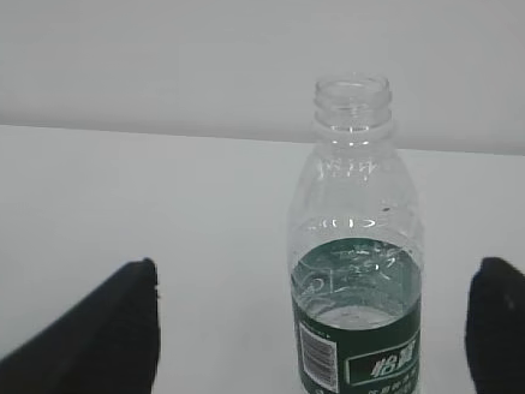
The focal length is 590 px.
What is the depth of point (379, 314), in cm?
24.5
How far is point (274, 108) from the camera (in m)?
0.562
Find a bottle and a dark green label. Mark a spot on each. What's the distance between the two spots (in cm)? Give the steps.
Bottle: at (355, 237), depth ≈ 23.9 cm
Dark green label: at (361, 372), depth ≈ 25.7 cm
Gap in the image plane ≈ 6.1 cm
Depth gap = 25.7 − 23.9 = 1.8 cm
Total distance = √(gap in the image plane² + depth gap²) = √(6.1² + 1.8²) = 6.4 cm
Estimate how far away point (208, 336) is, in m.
0.347
